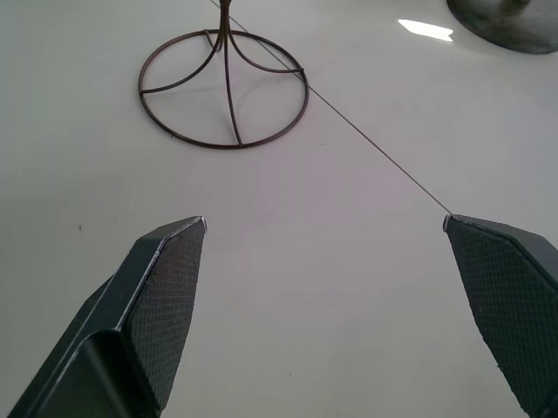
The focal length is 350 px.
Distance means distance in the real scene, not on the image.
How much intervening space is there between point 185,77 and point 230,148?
0.301 feet

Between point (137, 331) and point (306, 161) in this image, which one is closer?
point (137, 331)

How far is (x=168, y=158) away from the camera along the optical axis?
0.888ft

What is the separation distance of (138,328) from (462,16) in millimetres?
521

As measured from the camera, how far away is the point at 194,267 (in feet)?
0.304

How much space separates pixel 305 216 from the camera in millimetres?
256

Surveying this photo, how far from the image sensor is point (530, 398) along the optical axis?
0.220ft

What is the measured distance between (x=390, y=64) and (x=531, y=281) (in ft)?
1.143

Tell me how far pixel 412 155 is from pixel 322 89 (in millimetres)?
107

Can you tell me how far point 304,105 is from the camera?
31.3 cm

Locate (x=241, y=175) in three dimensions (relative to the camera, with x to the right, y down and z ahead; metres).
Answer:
(-0.026, -0.026, 0.269)

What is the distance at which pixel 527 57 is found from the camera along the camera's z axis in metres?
0.406

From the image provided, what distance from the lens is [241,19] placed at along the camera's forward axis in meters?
0.370

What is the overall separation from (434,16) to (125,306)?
19.76 inches

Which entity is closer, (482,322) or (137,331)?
(137,331)

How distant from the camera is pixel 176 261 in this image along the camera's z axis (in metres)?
0.079

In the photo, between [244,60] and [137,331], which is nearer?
[137,331]

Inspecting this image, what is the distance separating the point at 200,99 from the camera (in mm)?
305

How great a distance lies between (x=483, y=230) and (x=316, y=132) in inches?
9.04

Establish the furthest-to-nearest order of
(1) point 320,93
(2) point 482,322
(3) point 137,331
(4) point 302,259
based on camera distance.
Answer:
1. (1) point 320,93
2. (4) point 302,259
3. (2) point 482,322
4. (3) point 137,331

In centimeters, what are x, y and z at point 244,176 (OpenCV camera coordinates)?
(-2.3, -2.5, 26.9)

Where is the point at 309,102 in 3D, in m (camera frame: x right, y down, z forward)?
(0.032, -0.099, 0.320)

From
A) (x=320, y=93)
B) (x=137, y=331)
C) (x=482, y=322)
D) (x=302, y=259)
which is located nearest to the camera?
(x=137, y=331)
